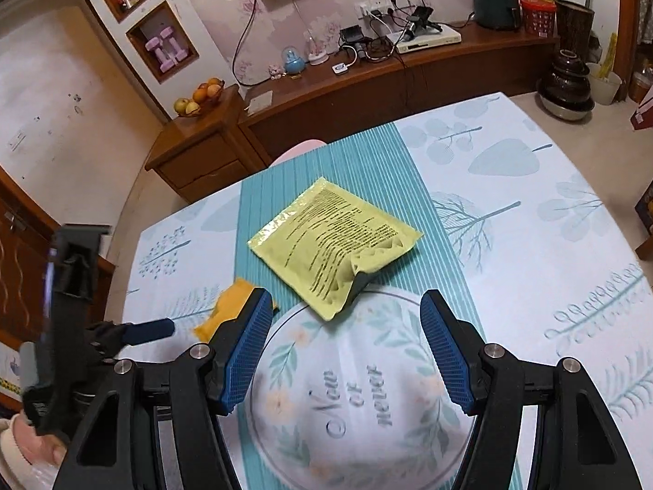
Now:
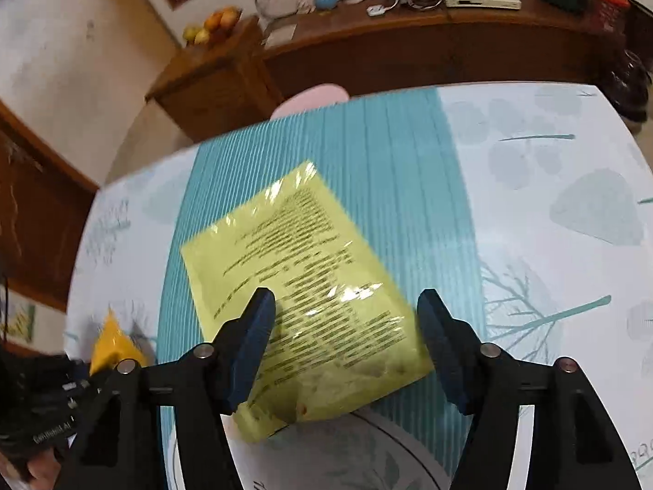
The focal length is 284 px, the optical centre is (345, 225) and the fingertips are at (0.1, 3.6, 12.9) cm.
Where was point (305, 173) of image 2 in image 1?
[322, 182]
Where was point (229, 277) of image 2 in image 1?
[291, 238]
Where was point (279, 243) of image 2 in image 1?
[318, 212]
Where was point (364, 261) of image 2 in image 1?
[367, 210]
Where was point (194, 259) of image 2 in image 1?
[261, 244]
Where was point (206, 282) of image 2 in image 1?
[274, 251]
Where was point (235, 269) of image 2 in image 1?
[294, 233]
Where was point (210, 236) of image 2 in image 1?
[271, 227]
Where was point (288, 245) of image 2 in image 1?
[325, 212]
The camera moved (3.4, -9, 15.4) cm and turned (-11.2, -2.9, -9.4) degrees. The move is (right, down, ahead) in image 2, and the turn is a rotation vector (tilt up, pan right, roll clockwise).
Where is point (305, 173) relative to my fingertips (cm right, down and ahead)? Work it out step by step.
Same point in image 1: (322, 182)
Lens distortion: small
With the camera's turn undone = (322, 182) rotated by (11.2, 2.9, 9.4) degrees = (348, 121)
Disparity in y = 121 - 173 = -52 px
Pixels from centre = 121 - 225 = -104 px
Depth = (focal length · move down - pixels from centre · move ahead) / disparity = (284 · (-9) - (-104) · 15.4) / (-52) = (-2556 - (-1601.6)) / (-52) = -954.4 / (-52) = 18.4 cm
Right of the camera = (x - centre x) · depth / focal length = (305 - 345) · 18.4 / 284 = -2.6 cm
Down from the camera = (y - centre y) · depth / focal length = (173 - 225) · 18.4 / 284 = -3.4 cm
From the fingertips = (right, down, depth) - fingertips = (-2.6, -3.4, 18.4) - (0.1, 3.6, 12.9) = (-2.7, -7.0, 5.5) cm
Is that point where the fingertips would close? no
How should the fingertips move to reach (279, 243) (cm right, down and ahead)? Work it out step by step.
Same point in image 1: (318, 212)
Lens distortion: small
With the camera's turn undone = (318, 212) rotated by (11.2, 2.9, 9.4) degrees = (339, 152)
Disparity in y = 152 - 243 = -91 px
Pixels from centre = 152 - 225 = -73 px
Depth = (focal length · move down - pixels from centre · move ahead) / disparity = (284 · (-9) - (-73) · 15.4) / (-91) = (-2556 - (-1124.2)) / (-91) = -1431.8 / (-91) = 15.7 cm
Right of the camera = (x - centre x) · depth / focal length = (279 - 345) · 15.7 / 284 = -3.6 cm
Down from the camera = (y - centre y) · depth / focal length = (243 - 225) · 15.7 / 284 = 1.0 cm
From the fingertips = (right, down, depth) - fingertips = (-3.6, 1.0, 15.7) - (0.1, 3.6, 12.9) = (-3.7, -2.6, 2.8) cm
Is that point where the fingertips would close? no
